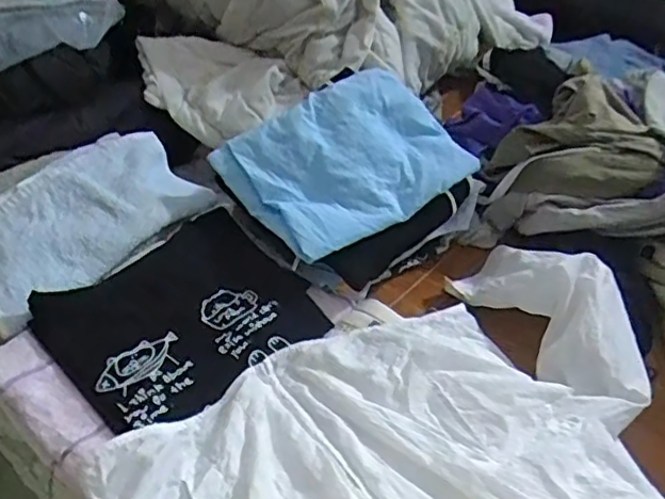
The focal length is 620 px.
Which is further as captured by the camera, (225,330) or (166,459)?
(225,330)

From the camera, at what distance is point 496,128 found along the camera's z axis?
85.4 cm

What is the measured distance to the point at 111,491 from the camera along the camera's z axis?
506mm

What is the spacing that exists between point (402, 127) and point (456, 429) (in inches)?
15.12

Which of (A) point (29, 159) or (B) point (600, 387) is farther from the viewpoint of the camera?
(A) point (29, 159)

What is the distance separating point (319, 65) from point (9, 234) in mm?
466

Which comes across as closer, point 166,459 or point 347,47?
point 166,459

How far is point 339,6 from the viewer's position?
0.873 metres

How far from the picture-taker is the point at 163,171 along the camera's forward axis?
84.6cm

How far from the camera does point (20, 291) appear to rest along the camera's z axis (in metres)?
0.671

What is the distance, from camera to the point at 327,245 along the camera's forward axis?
27.10 inches

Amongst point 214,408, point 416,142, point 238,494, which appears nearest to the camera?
point 238,494

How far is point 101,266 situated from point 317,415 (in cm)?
31.8

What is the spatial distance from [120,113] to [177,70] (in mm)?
104

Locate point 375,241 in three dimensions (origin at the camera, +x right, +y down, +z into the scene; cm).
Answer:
(4.9, -0.9, 71.3)

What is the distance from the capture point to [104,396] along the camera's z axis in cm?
61.1

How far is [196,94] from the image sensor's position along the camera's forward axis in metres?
0.912

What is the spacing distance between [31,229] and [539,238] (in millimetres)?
632

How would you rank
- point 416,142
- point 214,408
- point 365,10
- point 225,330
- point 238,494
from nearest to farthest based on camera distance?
point 238,494 < point 214,408 < point 225,330 < point 416,142 < point 365,10

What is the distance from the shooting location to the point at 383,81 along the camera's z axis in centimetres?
79.6

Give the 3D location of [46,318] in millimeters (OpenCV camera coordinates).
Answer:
(-293, 70, 638)

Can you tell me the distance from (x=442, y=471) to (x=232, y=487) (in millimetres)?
172

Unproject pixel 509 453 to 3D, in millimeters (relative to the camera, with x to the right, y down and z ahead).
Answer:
(152, 175, 535)
